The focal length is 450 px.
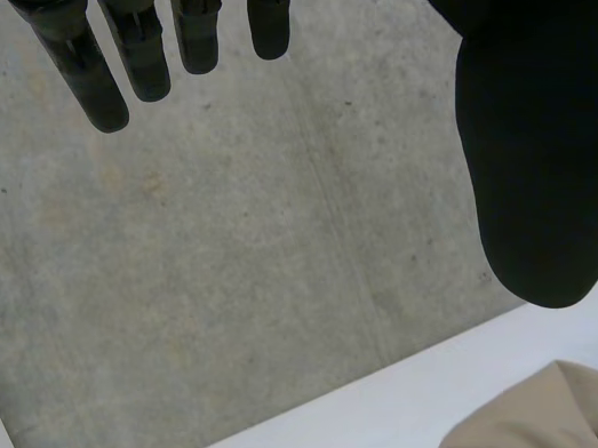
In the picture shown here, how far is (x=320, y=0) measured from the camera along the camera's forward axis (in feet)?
2.303

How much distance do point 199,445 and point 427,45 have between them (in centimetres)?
74.1

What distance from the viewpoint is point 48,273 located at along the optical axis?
63.8cm

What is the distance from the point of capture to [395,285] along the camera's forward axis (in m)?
0.752

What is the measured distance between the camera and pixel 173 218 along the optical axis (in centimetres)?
67.1

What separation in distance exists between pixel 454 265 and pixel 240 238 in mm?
368

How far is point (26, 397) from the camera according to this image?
0.639 meters

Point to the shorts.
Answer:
(541,439)

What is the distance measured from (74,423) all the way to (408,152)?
0.671 metres

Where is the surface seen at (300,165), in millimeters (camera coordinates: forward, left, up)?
(708, -1, 92)

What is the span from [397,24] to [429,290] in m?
0.442

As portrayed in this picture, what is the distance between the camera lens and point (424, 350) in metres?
0.763

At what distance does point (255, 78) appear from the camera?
0.687m

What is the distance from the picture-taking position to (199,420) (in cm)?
69.3

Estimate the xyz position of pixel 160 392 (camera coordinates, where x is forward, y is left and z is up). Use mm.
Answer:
(679, 213, -260)
